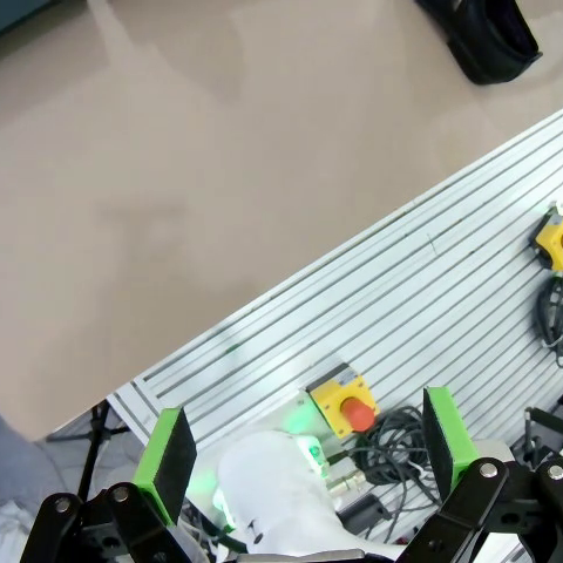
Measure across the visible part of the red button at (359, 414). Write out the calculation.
True size ≈ 4.9 cm
Edges: (348, 398), (368, 427)
Apparent size = √((368 − 348)² + (427 − 398)²) = 35 px
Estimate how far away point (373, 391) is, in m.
0.66
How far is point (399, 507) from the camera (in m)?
0.69
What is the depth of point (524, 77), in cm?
50.0
